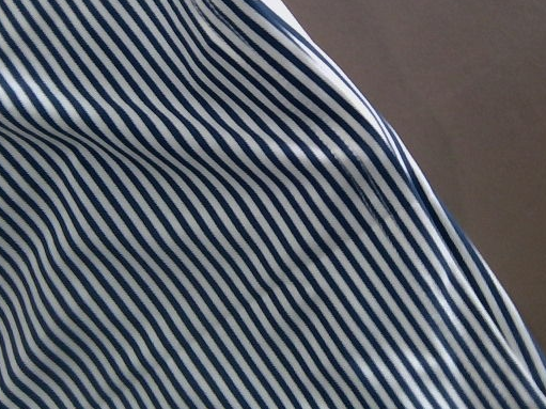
Input: How far away from the viewer does pixel (517, 333) sit in cm? Digits only.
Output: 20.6
Input: Please determine how far apart pixel (171, 381) and pixel (313, 284) are. Use cm. Digits only.
Output: 7.7
Input: So how far away from us is pixel (313, 284) in this picture in cm? Digits only.
Output: 21.2
Input: Please compute the straight-line distance between pixel (339, 80) and pixel (517, 333). Use cm. Digits only.
Output: 13.0
Input: Is pixel (171, 381) less than 10 cm from the camera? Yes or no?
Output: No
Input: From where this photo was taken, how far away is pixel (339, 80) in cm? Digits only.
Output: 19.8
Input: what is distance of pixel (328, 218) to the camera
Use cm. Digits only.
Output: 20.8
Input: What's the length of the vector from pixel (520, 141) to pixel (264, 321) in cm? Digits only.
Output: 13.5
